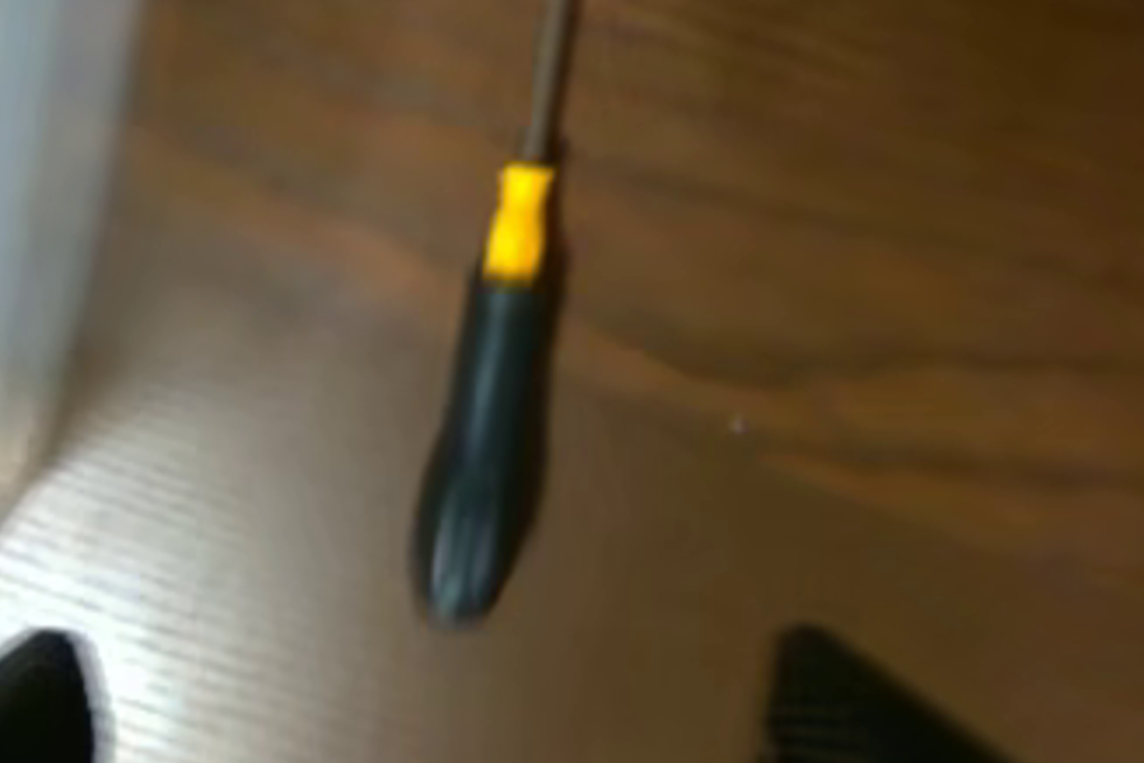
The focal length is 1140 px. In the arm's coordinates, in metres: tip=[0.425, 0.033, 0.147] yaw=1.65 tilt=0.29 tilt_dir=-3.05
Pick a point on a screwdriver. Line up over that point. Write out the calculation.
Screwdriver: pixel (484, 463)
Where the gripper would land: (415, 358)
Gap right in the picture: about 0.015 m
Gap up in the picture: about -0.019 m
Picture right, in the arm's axes = (cos(yaw), sin(yaw)) = (cos(1.65), sin(1.65)) = (-0.079, 0.997)
Picture up, in the arm's axes = (-sin(yaw), cos(yaw)) = (-0.997, -0.079)
Move = gap right * picture right + gap up * picture up = 0.015 * (-0.079, 0.997) + (-0.019) * (-0.997, -0.079) = (0.018, 0.016) m
New position = tip + move = (0.425, 0.033) + (0.018, 0.016) = (0.443, 0.049) m
Distance to move = sqrt(0.018^2 + 0.016^2) = 0.024 m
Lined up to begin with (within 0.02 m)? 0.024 >= 0.02, so no
